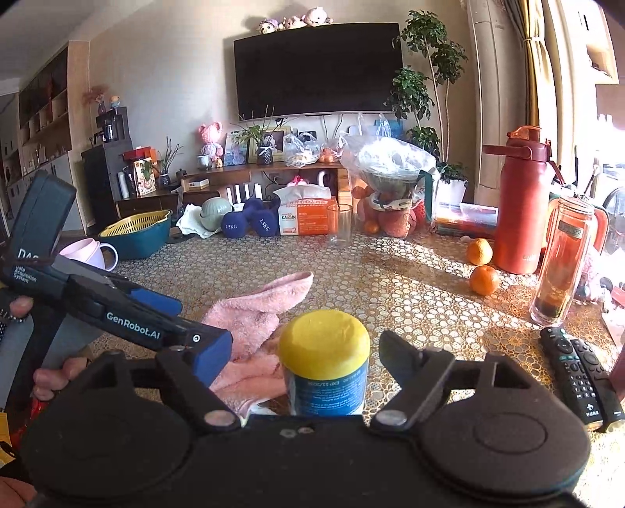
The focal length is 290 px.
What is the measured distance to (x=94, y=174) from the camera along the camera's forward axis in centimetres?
218.8

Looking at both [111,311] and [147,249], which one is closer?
[111,311]

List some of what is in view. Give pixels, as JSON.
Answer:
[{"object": "yellow-and-teal colander", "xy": [137, 231]}]

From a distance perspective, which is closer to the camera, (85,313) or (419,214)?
(85,313)

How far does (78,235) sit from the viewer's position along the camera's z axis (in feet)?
8.301

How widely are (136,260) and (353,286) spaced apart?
0.497 metres

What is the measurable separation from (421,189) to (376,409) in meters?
0.460

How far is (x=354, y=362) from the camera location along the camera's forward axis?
16.9 centimetres

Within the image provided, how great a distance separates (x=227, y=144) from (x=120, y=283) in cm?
222.0

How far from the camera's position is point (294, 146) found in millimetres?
1671

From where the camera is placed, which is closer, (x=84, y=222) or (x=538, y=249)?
(x=538, y=249)

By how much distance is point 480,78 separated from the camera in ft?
4.061

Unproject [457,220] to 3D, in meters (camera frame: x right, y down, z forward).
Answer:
(0.340, -0.106, 0.593)

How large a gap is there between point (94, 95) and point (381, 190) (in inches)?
130.32

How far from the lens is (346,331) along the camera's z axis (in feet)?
0.601

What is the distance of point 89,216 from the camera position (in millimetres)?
2512

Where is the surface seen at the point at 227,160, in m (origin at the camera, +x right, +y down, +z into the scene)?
(-0.638, -0.856, 2.161)

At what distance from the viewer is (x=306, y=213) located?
629mm
